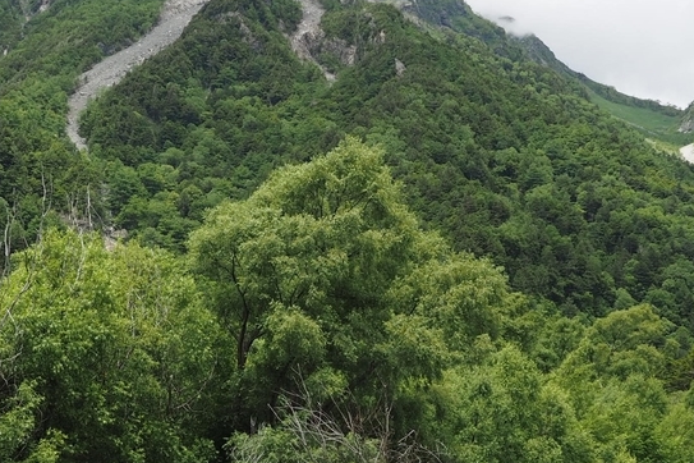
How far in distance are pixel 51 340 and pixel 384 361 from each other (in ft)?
38.2

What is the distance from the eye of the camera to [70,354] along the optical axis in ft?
82.2

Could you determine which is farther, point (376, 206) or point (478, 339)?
point (478, 339)

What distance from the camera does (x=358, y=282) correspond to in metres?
32.1

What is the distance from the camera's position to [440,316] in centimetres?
4130

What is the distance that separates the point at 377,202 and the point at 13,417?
16290 millimetres

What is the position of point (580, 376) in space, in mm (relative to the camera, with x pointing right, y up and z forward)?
(16946, -10689, 66540)

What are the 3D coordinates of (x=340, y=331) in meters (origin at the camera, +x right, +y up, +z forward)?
(-0.25, -3.46, 30.58)

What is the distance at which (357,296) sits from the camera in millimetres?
32451

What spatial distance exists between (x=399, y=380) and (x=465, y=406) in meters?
7.28

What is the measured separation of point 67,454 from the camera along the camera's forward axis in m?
26.0

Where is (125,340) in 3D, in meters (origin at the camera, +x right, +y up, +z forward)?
(-7.23, -3.57, 28.57)

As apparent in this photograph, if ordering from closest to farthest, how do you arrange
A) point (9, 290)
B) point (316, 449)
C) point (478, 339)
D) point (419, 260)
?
point (316, 449) → point (9, 290) → point (419, 260) → point (478, 339)

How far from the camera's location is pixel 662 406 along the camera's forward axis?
232 ft

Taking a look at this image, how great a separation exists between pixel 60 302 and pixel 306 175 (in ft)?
37.2

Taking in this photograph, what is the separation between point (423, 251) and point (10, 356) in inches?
688

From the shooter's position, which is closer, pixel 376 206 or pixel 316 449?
pixel 316 449

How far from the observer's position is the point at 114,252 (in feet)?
132

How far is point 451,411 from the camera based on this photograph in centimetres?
3491

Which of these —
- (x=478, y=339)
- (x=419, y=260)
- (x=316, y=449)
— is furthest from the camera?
(x=478, y=339)

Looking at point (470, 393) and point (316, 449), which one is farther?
point (470, 393)

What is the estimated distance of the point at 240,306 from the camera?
32.3 meters

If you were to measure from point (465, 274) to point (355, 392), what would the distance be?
32312 mm
